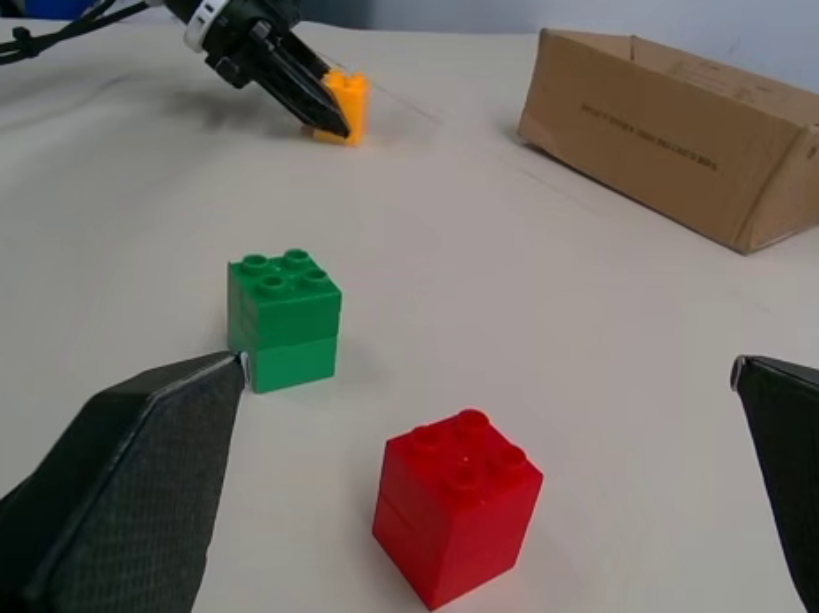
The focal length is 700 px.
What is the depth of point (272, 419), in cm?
23.4
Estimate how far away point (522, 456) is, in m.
0.183
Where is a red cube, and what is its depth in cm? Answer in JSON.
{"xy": [460, 489], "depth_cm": 16.9}
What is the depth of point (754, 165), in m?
0.415
